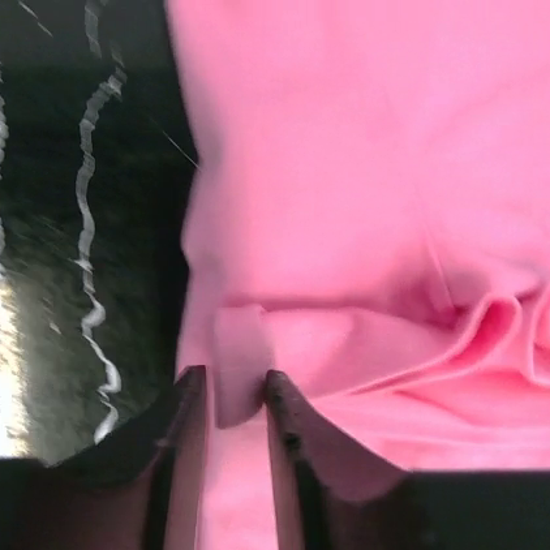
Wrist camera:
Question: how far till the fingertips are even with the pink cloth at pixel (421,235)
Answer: about 47 millimetres

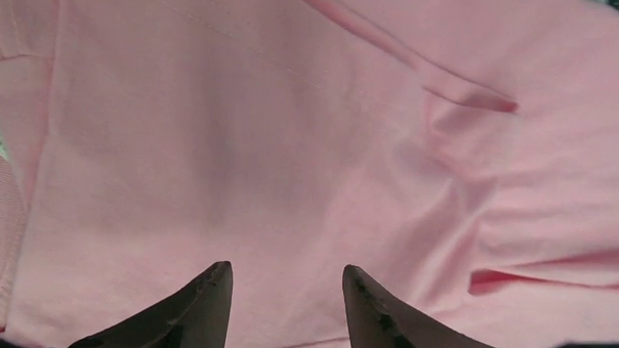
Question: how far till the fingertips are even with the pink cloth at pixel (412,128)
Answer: about 61 millimetres

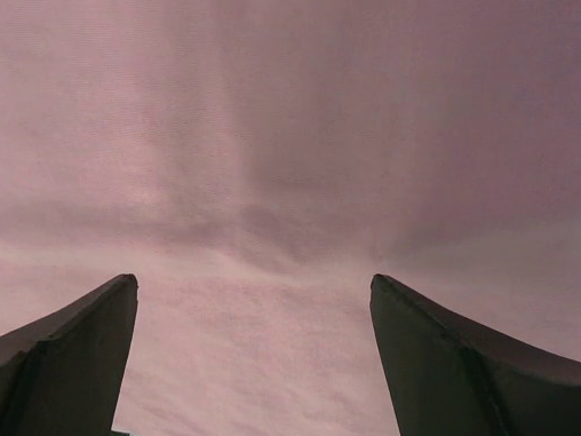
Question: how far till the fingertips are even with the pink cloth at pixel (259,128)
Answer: about 46 millimetres

